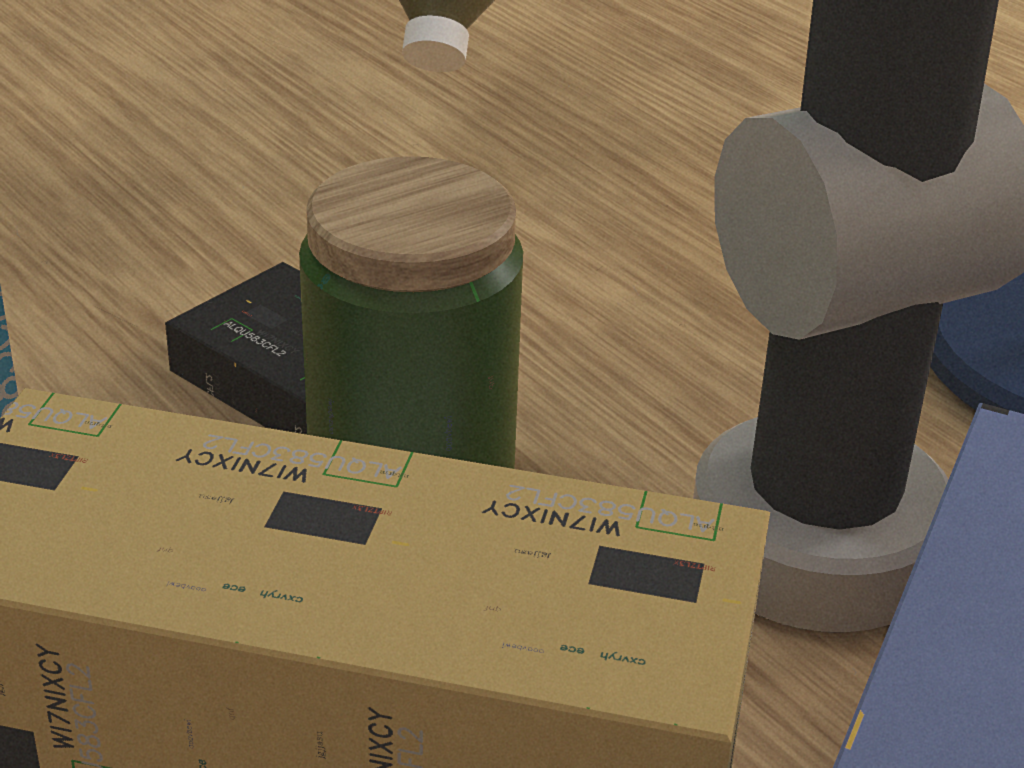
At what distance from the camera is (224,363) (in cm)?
71.8

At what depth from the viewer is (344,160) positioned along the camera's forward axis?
91.1 cm

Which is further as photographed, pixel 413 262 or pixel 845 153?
pixel 413 262

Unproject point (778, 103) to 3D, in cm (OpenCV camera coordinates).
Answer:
(15.0, -15.8, 98.2)

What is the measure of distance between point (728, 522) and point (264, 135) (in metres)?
0.650

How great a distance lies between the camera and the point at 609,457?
0.710 m

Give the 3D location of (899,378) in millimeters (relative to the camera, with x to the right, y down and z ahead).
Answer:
(130, -2, 588)

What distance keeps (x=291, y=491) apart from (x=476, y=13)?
53.4 centimetres

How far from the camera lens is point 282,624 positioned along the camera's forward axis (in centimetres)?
29.8

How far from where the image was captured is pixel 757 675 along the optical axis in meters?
0.611

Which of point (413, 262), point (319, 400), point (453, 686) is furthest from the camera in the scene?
point (319, 400)

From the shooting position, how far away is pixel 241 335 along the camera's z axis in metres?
0.728

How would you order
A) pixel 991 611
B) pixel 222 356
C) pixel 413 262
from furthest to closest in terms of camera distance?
1. pixel 222 356
2. pixel 413 262
3. pixel 991 611

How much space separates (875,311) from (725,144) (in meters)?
0.075

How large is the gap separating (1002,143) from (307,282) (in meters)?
0.237

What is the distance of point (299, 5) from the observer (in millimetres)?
1073

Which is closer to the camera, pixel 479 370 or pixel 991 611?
pixel 991 611

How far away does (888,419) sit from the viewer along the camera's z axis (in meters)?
0.598

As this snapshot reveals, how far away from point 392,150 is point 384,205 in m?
0.318

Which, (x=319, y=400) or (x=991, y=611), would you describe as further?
(x=319, y=400)

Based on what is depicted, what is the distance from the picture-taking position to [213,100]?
96.3cm

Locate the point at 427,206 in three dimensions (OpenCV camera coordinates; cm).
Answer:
(-3.0, -6.2, 61.1)

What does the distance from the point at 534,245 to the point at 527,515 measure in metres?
0.530
